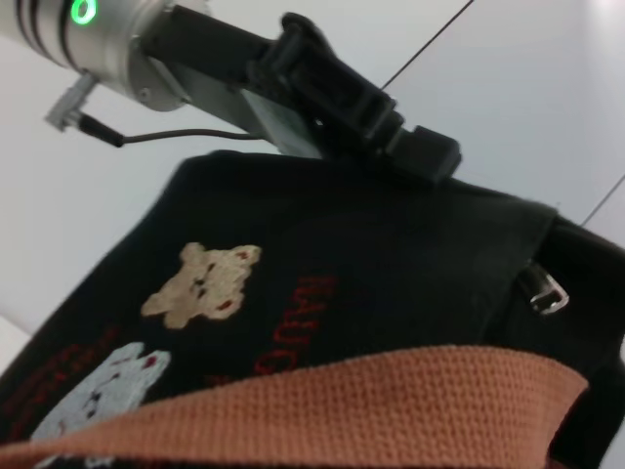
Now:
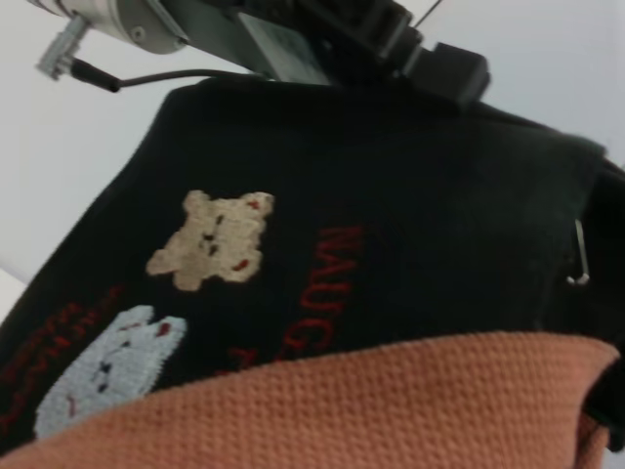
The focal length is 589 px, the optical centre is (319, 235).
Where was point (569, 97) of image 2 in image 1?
[529, 149]
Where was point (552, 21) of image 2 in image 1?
[514, 76]
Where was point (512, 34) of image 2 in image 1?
[477, 87]
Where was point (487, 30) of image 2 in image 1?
[454, 82]
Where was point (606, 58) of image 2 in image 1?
[565, 113]
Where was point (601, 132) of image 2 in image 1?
[558, 184]
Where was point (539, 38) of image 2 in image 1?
[502, 92]
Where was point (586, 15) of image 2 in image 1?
[546, 72]
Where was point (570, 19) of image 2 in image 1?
[532, 75]
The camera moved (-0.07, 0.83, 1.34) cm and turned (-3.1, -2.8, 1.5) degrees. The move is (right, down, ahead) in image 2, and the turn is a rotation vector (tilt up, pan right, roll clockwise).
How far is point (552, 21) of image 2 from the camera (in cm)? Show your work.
Match in image 1: (514, 76)
Lens distortion: small
Corrected for the turn = (514, 76) rotated by (3.1, 2.8, -1.5) degrees = (545, 32)
Shift in y = 32 - 21 = 11 px
Pixels from centre = 32 - 235 = -203 px
Depth = (focal length × move down - pixels from centre × move ahead) / shift = (589 × 0.83 - (-203) × 1.34) / 11 = (488.87 - (-272.02)) / 11 = 760.89 / 11 = 69.2 cm
